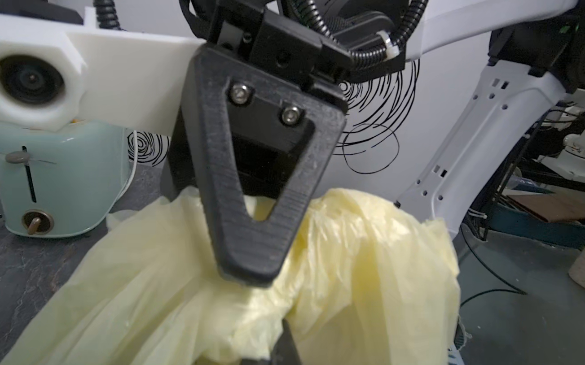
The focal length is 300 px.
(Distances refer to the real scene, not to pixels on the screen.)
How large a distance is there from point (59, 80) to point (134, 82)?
28 millimetres

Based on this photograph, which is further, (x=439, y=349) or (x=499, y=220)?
(x=499, y=220)

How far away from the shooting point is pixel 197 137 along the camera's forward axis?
0.096 metres

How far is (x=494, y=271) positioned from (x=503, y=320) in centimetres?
12.5

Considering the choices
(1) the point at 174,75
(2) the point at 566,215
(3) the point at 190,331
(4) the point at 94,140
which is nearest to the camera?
(3) the point at 190,331

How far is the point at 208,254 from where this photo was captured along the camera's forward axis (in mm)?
95

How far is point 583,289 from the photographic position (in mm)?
623

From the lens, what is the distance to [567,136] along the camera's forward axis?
1.175 metres

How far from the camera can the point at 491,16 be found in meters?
0.255

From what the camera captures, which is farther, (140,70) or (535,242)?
(535,242)

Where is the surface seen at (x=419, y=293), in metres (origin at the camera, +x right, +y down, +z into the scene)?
(0.040, 0.033, 0.103)

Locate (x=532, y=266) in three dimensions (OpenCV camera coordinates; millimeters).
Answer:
(472, 152, 652)

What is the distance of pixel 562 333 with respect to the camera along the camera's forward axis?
51.6cm

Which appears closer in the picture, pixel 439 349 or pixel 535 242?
pixel 439 349

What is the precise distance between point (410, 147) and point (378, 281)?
63.6 centimetres

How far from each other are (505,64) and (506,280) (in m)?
0.420

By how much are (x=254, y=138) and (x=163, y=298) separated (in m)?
0.060

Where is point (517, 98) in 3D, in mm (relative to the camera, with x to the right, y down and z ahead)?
(225, -81, 319)

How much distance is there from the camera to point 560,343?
49.6 cm

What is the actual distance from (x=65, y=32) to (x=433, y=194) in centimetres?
36.5

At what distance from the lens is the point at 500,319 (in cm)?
51.1

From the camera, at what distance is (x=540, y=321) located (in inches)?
20.68

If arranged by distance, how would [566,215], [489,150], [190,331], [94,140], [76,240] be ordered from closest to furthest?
[190,331] < [489,150] < [94,140] < [76,240] < [566,215]
